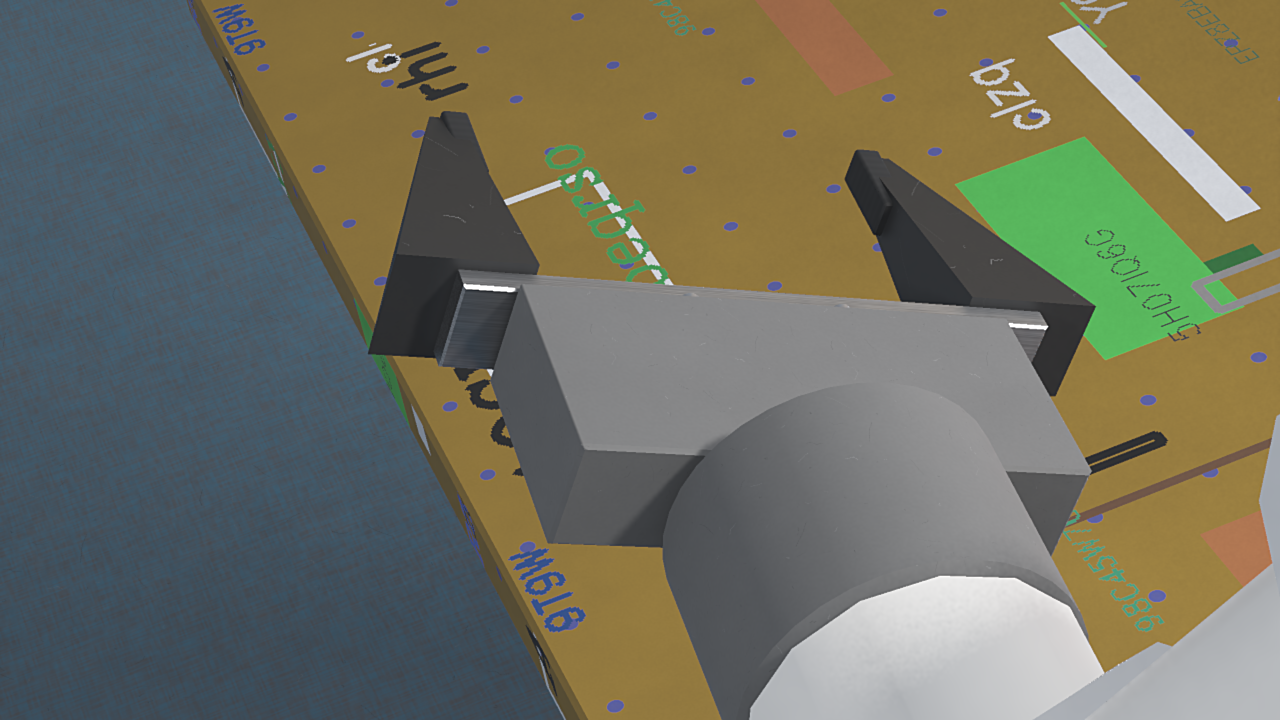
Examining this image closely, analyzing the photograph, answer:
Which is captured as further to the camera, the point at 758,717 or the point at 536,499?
the point at 536,499

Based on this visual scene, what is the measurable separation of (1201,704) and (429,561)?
1.873m

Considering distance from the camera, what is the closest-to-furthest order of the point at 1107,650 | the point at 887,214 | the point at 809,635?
the point at 809,635
the point at 887,214
the point at 1107,650

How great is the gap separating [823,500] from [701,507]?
2.9 cm

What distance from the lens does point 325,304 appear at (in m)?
2.575

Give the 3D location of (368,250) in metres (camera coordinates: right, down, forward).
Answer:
(-0.104, -0.042, 1.193)

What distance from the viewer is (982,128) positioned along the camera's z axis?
3.905 feet

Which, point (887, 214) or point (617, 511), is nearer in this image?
point (617, 511)

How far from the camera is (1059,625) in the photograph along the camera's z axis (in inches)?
21.43

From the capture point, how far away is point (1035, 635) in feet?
1.755

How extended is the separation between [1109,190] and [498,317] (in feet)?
1.870

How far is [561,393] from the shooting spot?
0.588 metres

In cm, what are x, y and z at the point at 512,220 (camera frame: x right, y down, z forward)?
(-2.6, -2.9, 63.5)

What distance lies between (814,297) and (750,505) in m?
0.087

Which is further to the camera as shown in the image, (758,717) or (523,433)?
(523,433)

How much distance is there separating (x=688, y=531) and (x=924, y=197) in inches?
5.77

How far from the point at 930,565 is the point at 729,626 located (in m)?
0.041

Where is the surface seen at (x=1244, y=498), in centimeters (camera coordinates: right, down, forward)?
(19.7, 4.5, 101.1)

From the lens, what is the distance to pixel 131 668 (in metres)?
2.272

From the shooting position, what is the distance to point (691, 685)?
0.986 m

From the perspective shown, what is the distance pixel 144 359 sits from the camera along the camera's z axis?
2.557 meters

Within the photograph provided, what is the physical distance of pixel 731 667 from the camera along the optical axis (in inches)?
21.93

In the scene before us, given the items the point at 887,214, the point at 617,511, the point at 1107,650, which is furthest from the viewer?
the point at 1107,650
